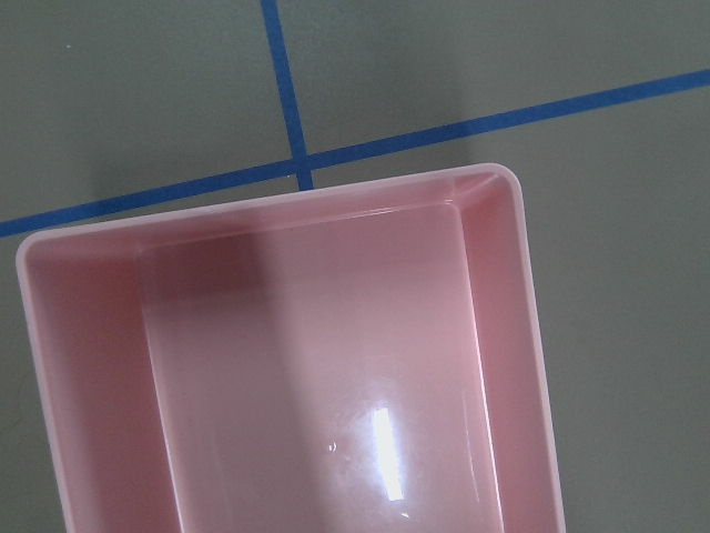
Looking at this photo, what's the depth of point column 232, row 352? Around 35.0 centimetres.
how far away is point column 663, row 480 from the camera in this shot The depth is 35.0 centimetres.
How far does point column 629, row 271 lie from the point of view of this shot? Depth: 34.1 centimetres.
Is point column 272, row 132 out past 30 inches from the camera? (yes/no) No
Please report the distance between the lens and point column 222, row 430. Looks like 35.3 centimetres.
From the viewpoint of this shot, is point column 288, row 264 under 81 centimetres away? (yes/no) Yes
